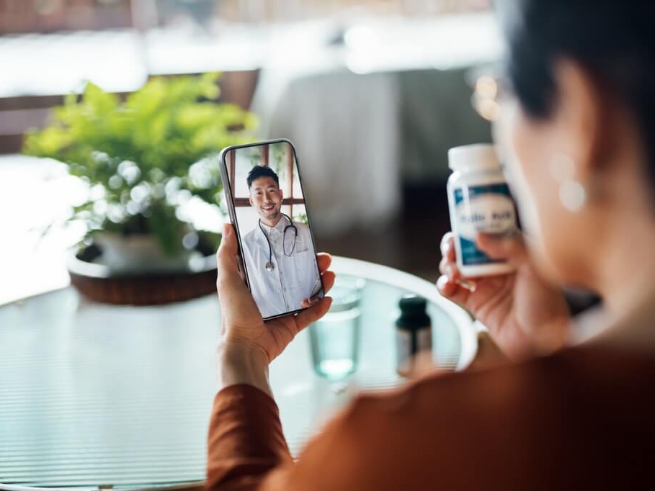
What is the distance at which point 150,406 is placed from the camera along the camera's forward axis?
1007 millimetres

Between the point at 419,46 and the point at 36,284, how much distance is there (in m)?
1.93

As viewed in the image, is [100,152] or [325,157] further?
[325,157]

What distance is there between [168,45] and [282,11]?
847 millimetres

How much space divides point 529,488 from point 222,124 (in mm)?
1079

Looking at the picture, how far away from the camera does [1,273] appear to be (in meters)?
2.76

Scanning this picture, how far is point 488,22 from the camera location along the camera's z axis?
13.1 ft

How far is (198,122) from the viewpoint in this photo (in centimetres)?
133

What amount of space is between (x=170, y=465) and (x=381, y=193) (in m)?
2.30

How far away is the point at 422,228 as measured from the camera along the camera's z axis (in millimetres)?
3005

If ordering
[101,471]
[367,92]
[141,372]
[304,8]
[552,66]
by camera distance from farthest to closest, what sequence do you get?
[304,8] → [367,92] → [141,372] → [101,471] → [552,66]

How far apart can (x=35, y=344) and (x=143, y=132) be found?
1.26 ft

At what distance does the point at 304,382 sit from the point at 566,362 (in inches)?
27.4

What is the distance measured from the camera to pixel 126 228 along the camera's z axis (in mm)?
1304

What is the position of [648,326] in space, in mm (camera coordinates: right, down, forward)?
(167, 42, 398)

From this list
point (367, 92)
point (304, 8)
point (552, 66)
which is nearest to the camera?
point (552, 66)

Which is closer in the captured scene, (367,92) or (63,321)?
(63,321)

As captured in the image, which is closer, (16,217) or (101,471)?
(101,471)

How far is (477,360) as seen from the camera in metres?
1.02

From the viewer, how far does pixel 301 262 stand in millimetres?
836

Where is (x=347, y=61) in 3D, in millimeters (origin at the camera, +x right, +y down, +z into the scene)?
(86, -780, 3263)

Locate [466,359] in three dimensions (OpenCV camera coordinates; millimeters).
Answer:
(185, 152, 1023)

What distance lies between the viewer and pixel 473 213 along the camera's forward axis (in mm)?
780
